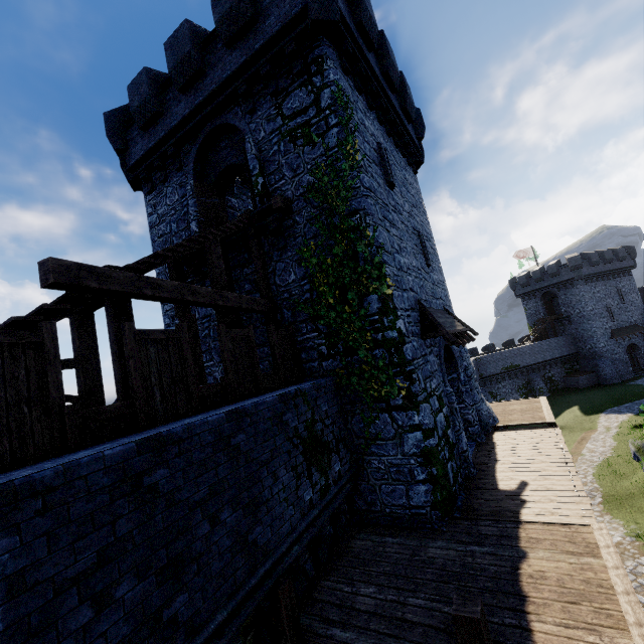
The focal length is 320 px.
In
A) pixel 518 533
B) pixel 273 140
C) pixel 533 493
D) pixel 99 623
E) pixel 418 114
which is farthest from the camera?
pixel 418 114

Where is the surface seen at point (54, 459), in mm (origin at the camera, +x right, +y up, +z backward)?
(-3111, -1600, -3750)

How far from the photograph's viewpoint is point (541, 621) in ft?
15.6

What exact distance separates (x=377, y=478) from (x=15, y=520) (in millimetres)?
7539

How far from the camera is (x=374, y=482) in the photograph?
8641 millimetres

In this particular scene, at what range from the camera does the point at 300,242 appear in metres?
9.88

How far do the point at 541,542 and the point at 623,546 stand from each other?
11.8 m

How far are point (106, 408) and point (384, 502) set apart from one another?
23.3 feet

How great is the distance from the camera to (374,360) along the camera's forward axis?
8.54 metres

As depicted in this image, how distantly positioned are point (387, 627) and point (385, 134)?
49.5 feet

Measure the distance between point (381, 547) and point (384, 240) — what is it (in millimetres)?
7729

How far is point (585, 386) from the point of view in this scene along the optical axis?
1640 inches

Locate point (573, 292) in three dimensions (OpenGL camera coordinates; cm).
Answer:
(3440, 407, -4412)

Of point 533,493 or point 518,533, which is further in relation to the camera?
point 533,493

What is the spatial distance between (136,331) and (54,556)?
3.07m

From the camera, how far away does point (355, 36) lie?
10.3m

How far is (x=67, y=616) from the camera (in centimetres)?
296

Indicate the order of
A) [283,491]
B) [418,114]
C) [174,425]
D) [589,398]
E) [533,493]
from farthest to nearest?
[589,398]
[418,114]
[533,493]
[283,491]
[174,425]

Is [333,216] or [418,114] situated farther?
[418,114]

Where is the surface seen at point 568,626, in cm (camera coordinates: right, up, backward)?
(351, -434, -459)

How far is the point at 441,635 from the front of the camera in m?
4.88

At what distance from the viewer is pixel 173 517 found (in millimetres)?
4055

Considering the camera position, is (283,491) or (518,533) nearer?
(283,491)
